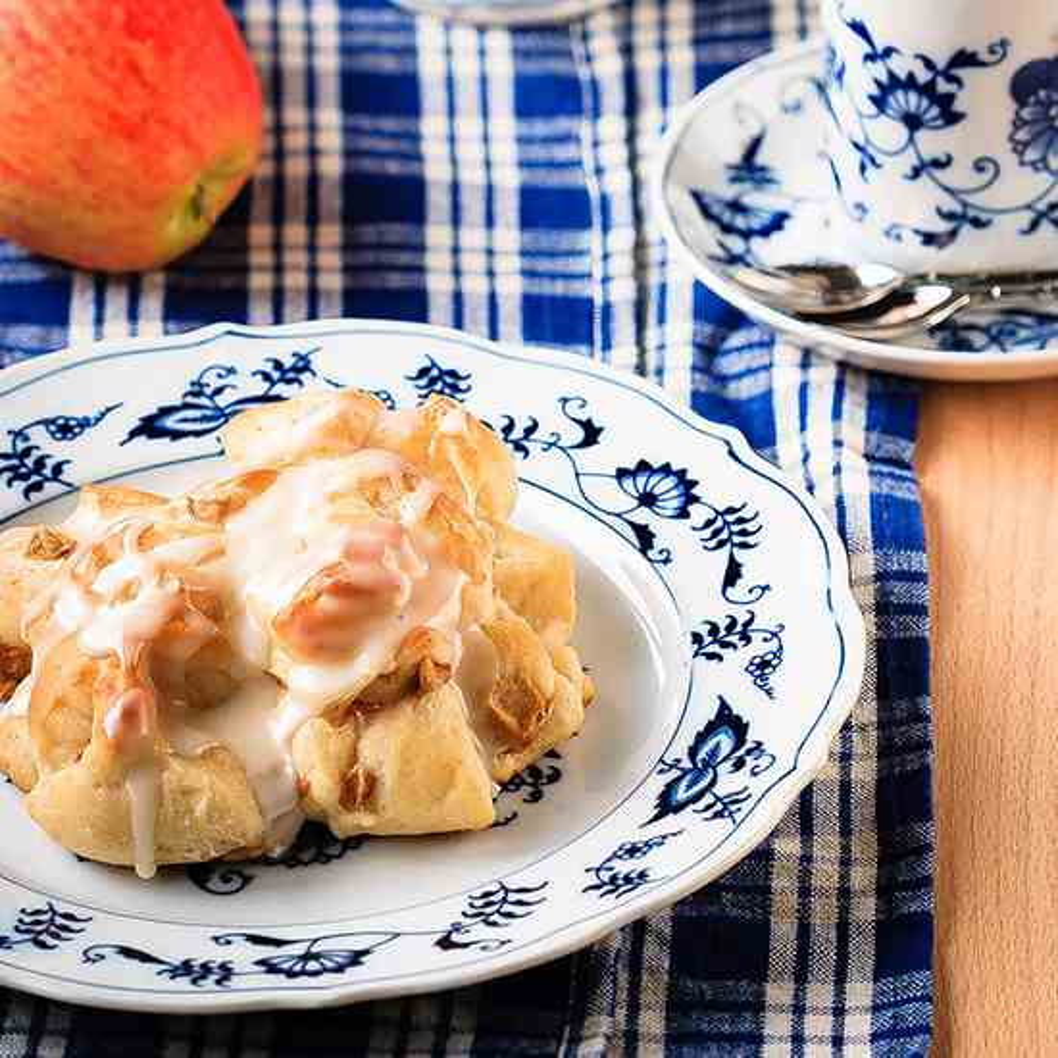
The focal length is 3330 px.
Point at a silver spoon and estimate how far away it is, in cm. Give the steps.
Pixel: (818, 285)
Edge pixels: (730, 277), (901, 285)
Span in the image = √((901 − 730)² + (285 − 277)²) = 171 px
Actual span ≈ 3.9 cm
Depth = focal length × actual span / span in the image = 3330 × 3.9 / 171 = 75.9 cm
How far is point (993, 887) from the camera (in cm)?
62.4
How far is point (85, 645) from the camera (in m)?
0.59
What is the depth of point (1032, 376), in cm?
73.7
